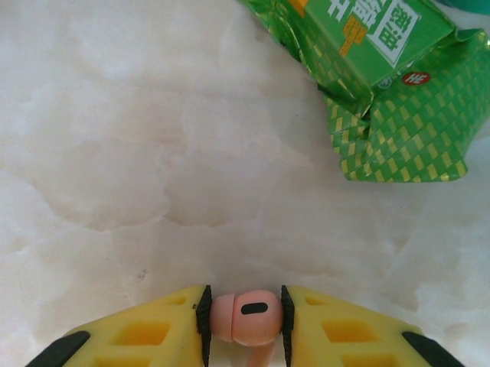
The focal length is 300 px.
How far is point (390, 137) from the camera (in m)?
0.080
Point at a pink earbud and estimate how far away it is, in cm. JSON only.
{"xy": [247, 319], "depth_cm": 8.2}
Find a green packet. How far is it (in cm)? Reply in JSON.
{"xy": [402, 76], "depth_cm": 8.3}
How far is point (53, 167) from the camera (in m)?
0.091
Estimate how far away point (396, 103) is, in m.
0.080
